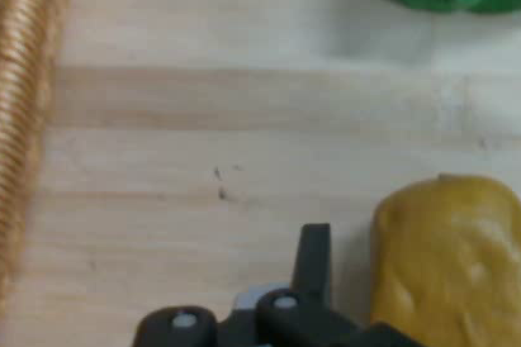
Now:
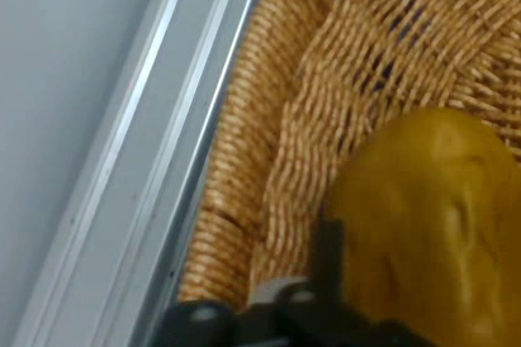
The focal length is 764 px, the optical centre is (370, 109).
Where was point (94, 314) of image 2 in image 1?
out of view
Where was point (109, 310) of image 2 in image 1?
out of view
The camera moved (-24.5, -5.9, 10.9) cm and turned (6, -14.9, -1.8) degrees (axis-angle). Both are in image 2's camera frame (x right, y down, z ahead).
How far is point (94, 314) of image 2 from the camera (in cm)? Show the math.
Match in image 1: out of view, so can't triangulate
Depth by eye ~ 30.7 cm
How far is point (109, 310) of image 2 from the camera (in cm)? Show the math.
Match in image 1: out of view, so can't triangulate
Depth by eye ~ 30.8 cm
